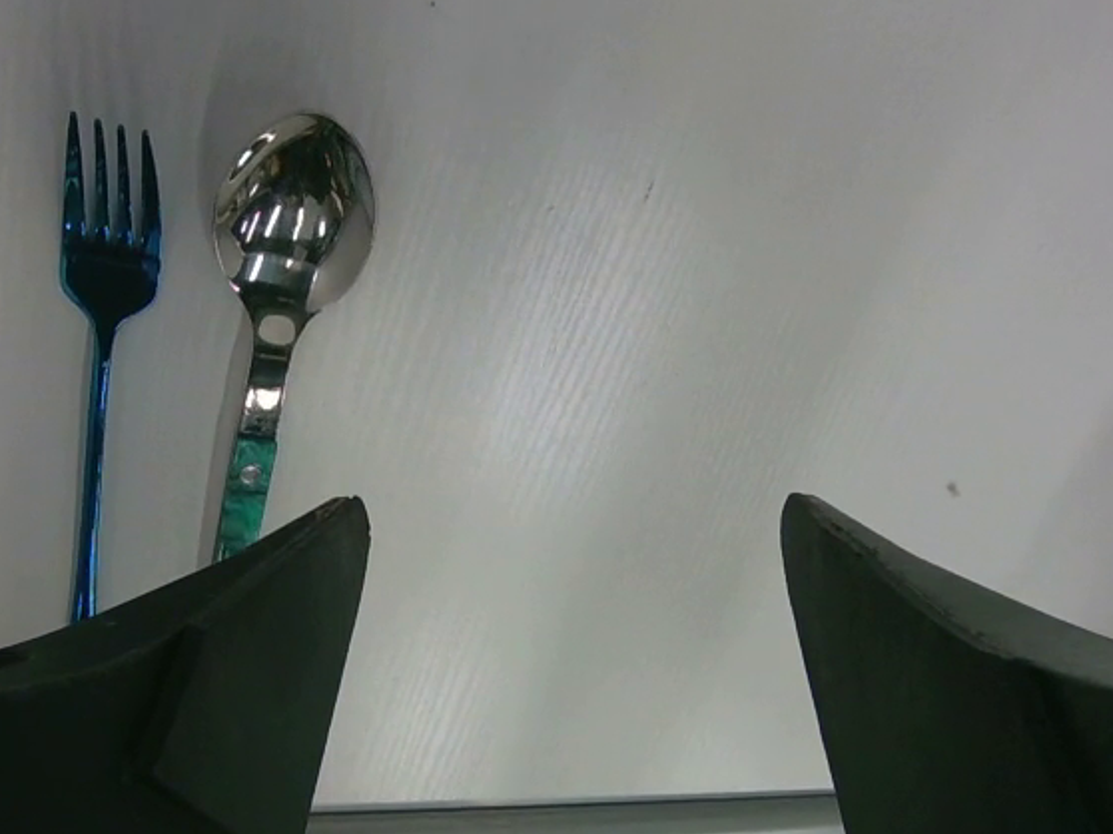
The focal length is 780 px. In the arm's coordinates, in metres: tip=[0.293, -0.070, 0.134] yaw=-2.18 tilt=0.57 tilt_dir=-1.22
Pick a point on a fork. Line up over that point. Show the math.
Fork: at (110, 264)
Where the gripper would land: (448, 341)
Error right in the image ≈ -0.090 m
Error up in the image ≈ 0.032 m
Image right, in the arm's axes = (cos(yaw), sin(yaw)) = (cos(-2.18), sin(-2.18)) = (-0.572, -0.820)
Image up, in the arm's axes = (-sin(yaw), cos(yaw)) = (0.820, -0.572)
Move = error right * image right + error up * image up = -0.090 * (-0.572, -0.820) + 0.032 * (0.820, -0.572) = (0.078, 0.055) m
New position = tip + move = (0.293, -0.070) + (0.078, 0.055) = (0.371, -0.015) m
Distance to move = sqrt(0.078^2 + 0.055^2) = 0.095 m
Lined up before moving (within 0.02 m)? 0.095 >= 0.02, so no
